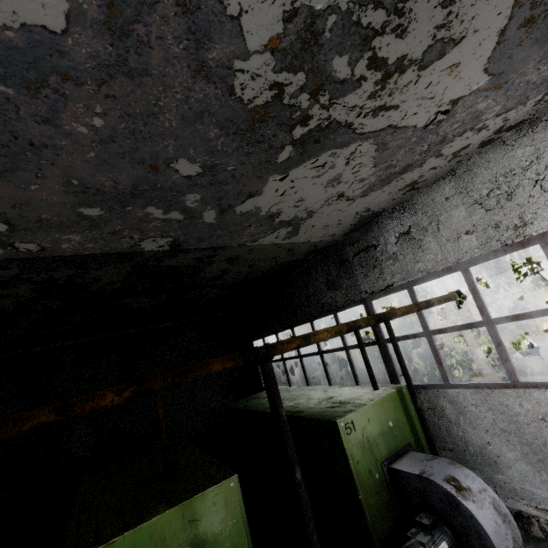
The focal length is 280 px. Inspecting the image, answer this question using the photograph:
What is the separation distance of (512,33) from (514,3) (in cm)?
41

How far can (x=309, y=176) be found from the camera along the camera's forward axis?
14.7 feet

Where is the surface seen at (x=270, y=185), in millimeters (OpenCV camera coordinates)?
(-56, -1391, 4430)

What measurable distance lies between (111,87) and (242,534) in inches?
207

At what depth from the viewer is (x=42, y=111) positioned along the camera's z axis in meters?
2.38

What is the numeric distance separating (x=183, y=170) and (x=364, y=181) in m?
3.26

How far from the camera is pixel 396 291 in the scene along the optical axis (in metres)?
7.05

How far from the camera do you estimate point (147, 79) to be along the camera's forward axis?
2360 mm

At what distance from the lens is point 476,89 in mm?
3567

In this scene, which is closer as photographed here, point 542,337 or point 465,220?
point 465,220

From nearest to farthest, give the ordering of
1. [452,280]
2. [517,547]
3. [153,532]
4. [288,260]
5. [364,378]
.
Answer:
[153,532]
[517,547]
[288,260]
[364,378]
[452,280]

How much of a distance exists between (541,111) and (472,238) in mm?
2184

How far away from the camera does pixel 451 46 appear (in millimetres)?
2859

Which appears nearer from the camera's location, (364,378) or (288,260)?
(288,260)

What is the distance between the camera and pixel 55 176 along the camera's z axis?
10.1 feet

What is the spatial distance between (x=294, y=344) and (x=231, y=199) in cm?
272

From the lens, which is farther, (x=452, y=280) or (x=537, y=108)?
(x=452, y=280)

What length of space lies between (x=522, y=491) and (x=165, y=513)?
20.8 ft

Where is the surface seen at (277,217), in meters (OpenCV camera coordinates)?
(0.09, -1.13, 5.62)

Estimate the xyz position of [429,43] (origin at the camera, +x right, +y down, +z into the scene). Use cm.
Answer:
(153, -226, 275)

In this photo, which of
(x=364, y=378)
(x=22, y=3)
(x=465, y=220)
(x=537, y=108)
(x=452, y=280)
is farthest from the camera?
(x=452, y=280)

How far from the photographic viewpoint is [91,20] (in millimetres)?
1891

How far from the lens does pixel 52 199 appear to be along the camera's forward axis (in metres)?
3.43
